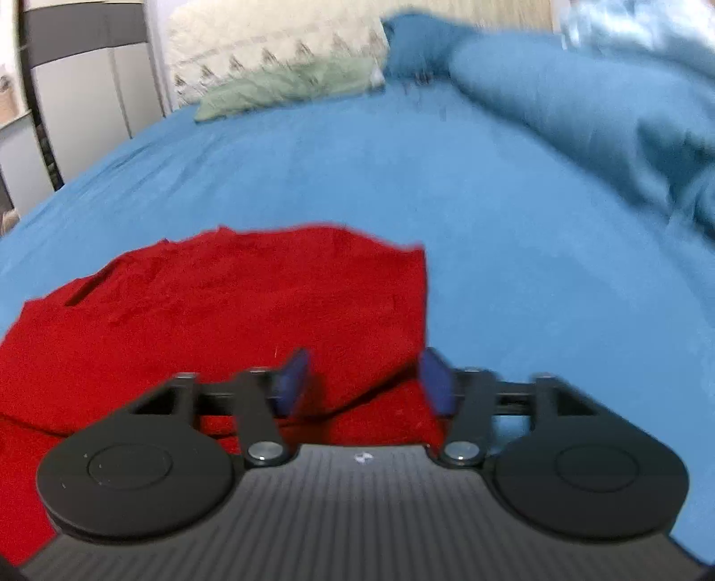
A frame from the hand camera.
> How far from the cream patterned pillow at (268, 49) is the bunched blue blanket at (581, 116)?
129.6 cm
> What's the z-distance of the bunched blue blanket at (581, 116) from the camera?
33.8 cm
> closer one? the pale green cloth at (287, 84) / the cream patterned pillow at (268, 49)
the pale green cloth
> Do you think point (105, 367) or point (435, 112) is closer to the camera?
point (105, 367)
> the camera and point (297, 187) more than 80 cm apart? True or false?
false
